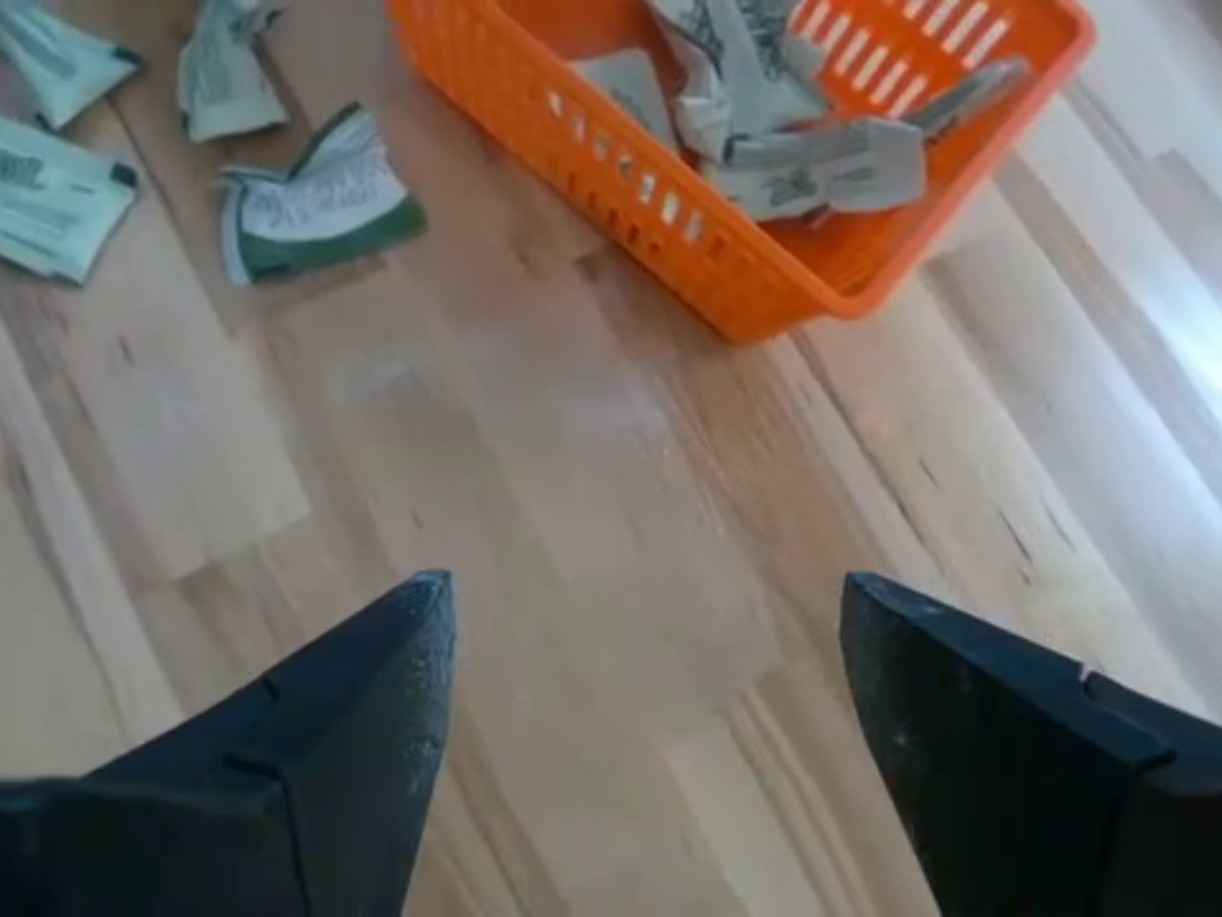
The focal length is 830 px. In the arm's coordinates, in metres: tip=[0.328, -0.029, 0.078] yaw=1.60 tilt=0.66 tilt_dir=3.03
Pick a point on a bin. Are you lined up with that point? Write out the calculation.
Bin: at (594, 156)
Spot straight below the gripper: (581, 651)
Offset right in the image ~ -0.002 m
Offset up in the image ~ 0.108 m
Image right, in the arm's axes = (cos(yaw), sin(yaw)) = (cos(1.60), sin(1.60)) = (-0.029, 1.000)
Image up, in the arm's axes = (-sin(yaw), cos(yaw)) = (-1.000, -0.029)
Move = offset right * image right + offset up * image up = -0.002 * (-0.029, 1.000) + 0.108 * (-1.000, -0.029) = (-0.108, -0.005) m
New position = tip + move = (0.328, -0.029) + (-0.108, -0.005) = (0.220, -0.034) m
Length of the move = sqrt((-0.108)**2 + (-0.005)**2) = 0.108 m
Lined up (within 0.02 m)? 0.108 >= 0.02, so no
